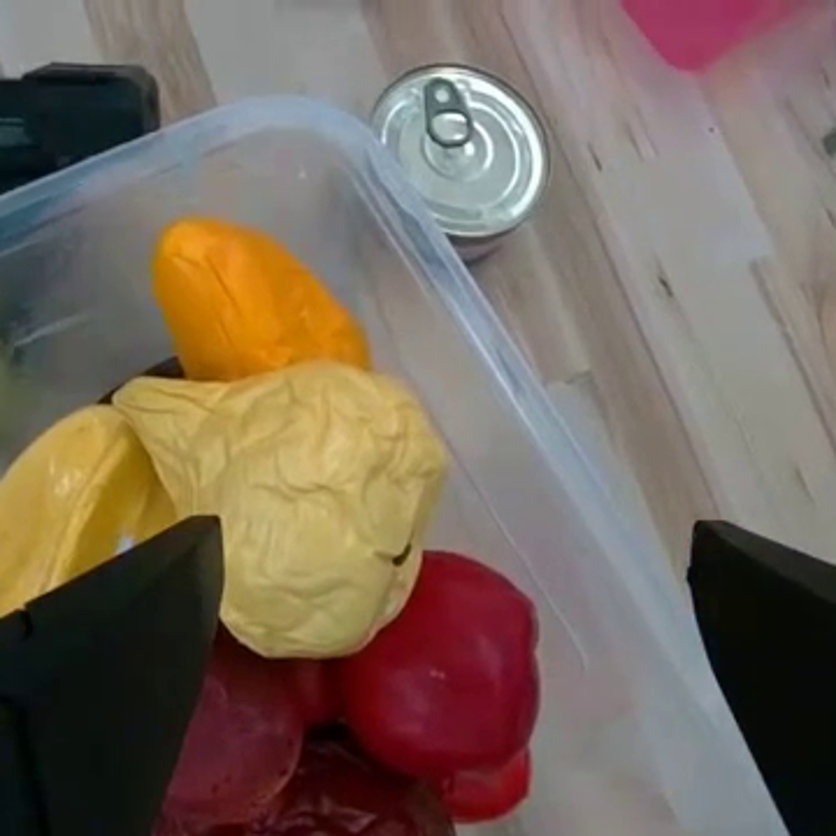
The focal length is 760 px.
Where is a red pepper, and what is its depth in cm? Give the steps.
Location: (444, 662)
Opposite edges: (379, 755), (528, 599)
Size in the image = sqrt((528 - 379)**2 + (755 - 599)**2) = 216 px
Real size ~ 5.9 cm
Depth = focal length * real size / size in the image = 760 * 5.9 / 216 = 20.8 cm
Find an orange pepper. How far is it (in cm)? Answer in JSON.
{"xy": [251, 298], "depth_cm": 19.6}
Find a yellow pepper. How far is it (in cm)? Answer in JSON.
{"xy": [305, 512], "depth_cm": 16.8}
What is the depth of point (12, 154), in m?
0.22
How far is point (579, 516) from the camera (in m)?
0.35
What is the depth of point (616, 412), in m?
0.36
